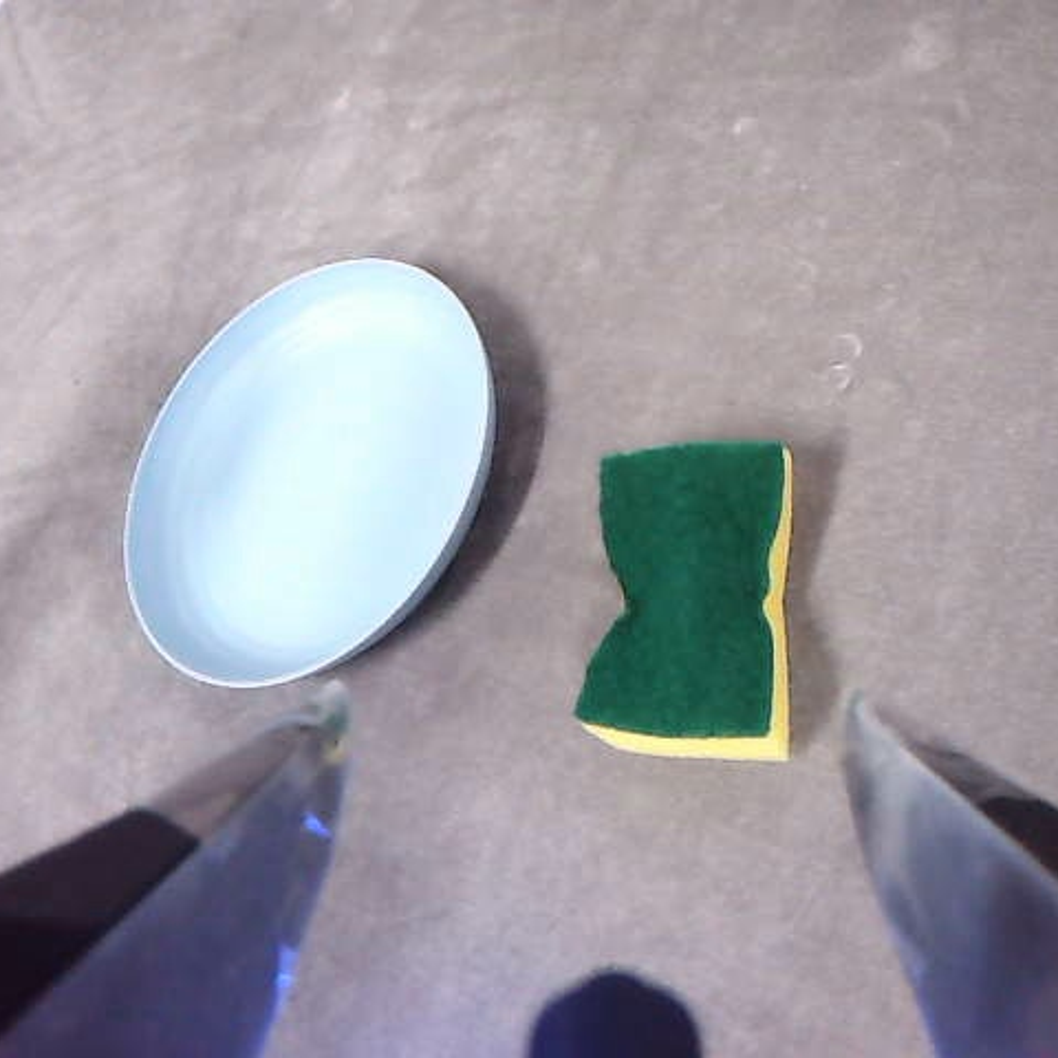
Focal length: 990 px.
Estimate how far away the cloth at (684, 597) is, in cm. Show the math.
True span ≈ 10.3 cm
Edge pixels: (682, 756), (686, 443)
Span in pixels = √((686 − 682)² + (756 − 443)²) = 313 px
Depth = focal length × true span / span in pixels = 990 × 10.3 / 313 = 32.6 cm
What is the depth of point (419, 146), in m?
0.512
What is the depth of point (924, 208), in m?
0.369
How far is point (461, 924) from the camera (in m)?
0.357
